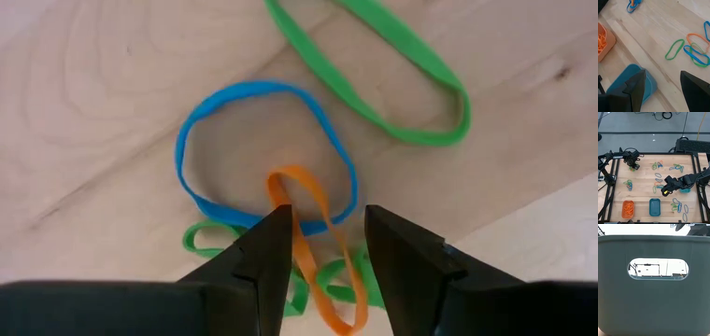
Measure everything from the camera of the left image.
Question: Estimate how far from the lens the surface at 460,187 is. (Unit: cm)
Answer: 10.9 cm

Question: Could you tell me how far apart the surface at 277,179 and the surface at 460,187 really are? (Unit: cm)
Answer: 6.6 cm

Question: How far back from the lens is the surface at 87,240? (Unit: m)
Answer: 0.119 m

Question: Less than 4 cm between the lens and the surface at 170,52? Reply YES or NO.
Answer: NO

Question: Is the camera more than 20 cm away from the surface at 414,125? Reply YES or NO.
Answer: NO

